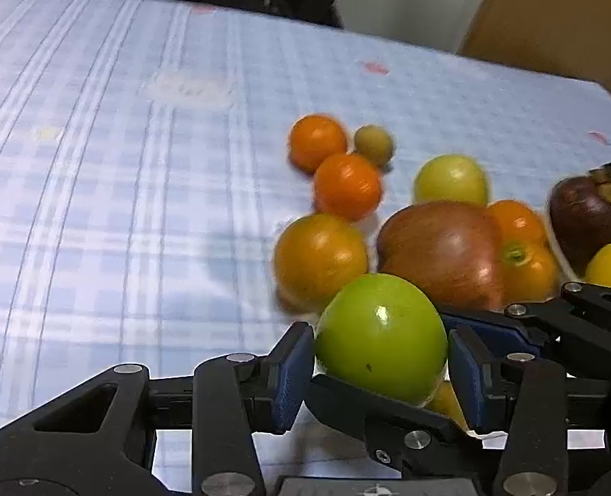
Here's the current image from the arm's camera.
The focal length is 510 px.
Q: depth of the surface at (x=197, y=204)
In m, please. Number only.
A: 0.263
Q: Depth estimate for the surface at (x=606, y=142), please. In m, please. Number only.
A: 0.478
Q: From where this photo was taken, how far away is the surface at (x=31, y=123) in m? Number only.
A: 0.273
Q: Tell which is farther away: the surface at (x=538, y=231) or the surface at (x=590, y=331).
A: surface at (x=538, y=231)
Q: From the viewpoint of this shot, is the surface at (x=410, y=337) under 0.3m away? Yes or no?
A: Yes.
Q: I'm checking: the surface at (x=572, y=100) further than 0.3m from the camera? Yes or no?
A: Yes.
